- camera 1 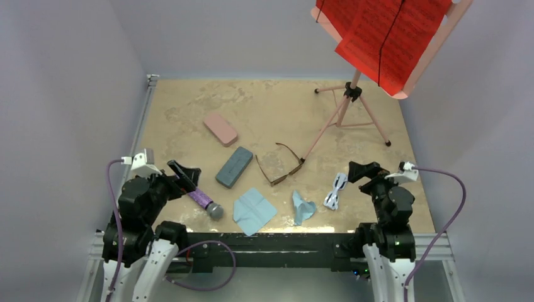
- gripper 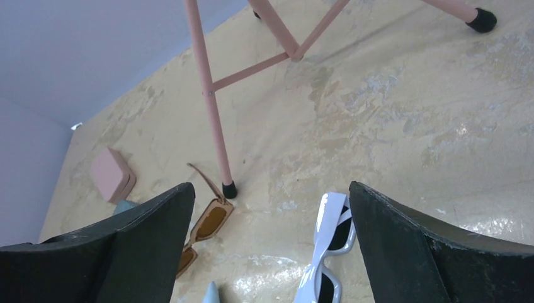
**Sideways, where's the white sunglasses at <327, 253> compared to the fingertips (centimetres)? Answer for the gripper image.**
right 6.0

